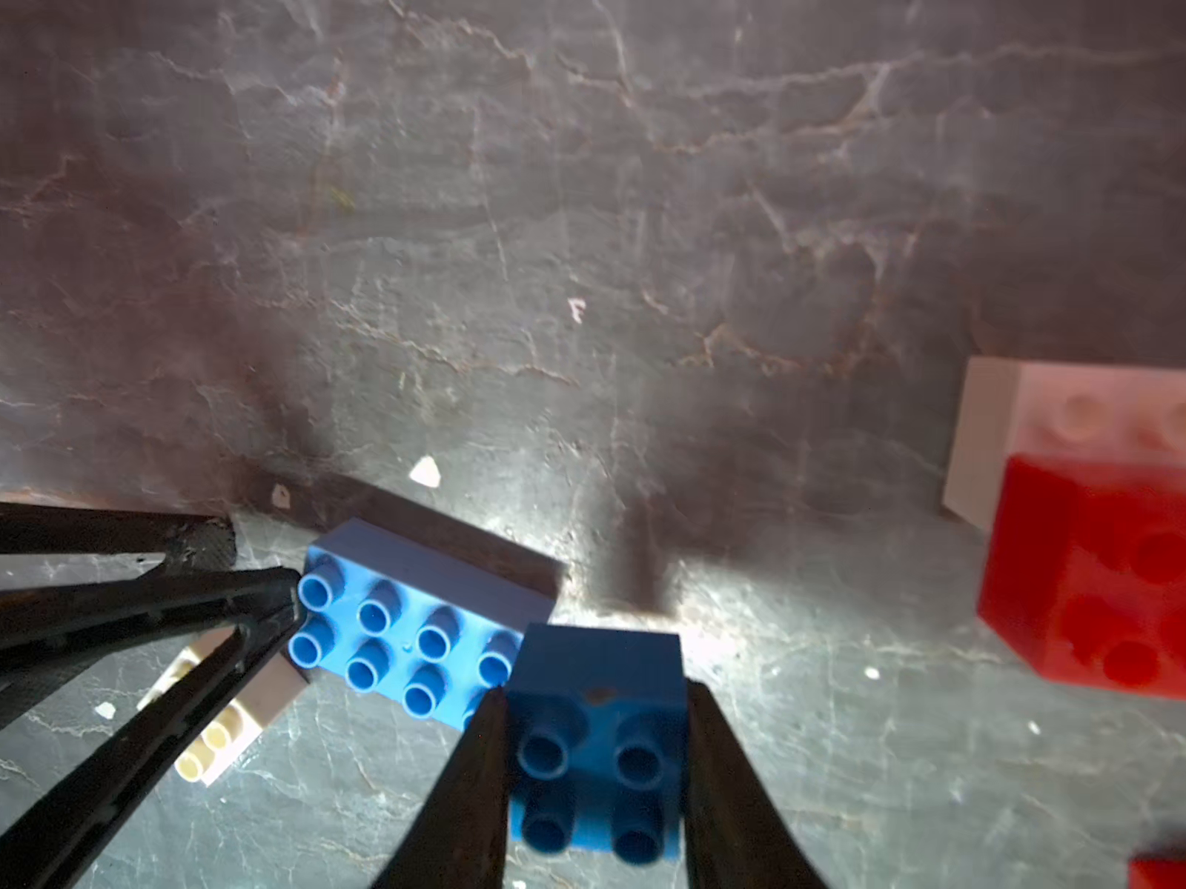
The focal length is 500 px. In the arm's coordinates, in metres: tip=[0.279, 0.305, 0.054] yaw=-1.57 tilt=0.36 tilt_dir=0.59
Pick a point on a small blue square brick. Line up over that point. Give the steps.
Small blue square brick: pixel (596, 762)
Spot straight below the gripper: (586, 721)
Gap right in the image: about 0.003 m
Gap up in the image: about -0.002 m
Image right, in the arm's axes = (cos(yaw), sin(yaw)) = (cos(-1.57), sin(-1.57)) = (0.001, -1.000)
Image up, in the arm's axes = (-sin(yaw), cos(yaw)) = (1.000, 0.001)
Move = gap right * image right + gap up * image up = 0.003 * (0.001, -1.000) + (-0.002) * (1.000, 0.001) = (-0.002, -0.003) m
Goal = tip + move = (0.279, 0.305) + (-0.002, -0.003) = (0.277, 0.302) m
Distance to move = sqrt((-0.002)^2 + (-0.003)^2) = 0.004 m
Lined up before moving (within 0.02 m)? 0.004 < 0.02, so yes
